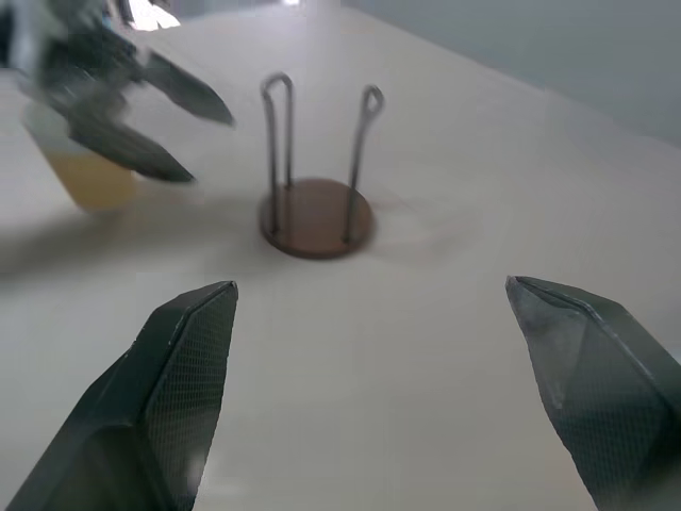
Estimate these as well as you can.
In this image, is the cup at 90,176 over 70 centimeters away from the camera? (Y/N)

N.

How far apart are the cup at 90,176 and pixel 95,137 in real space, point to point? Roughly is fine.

10 centimeters.

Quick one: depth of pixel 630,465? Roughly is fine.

6 centimeters.

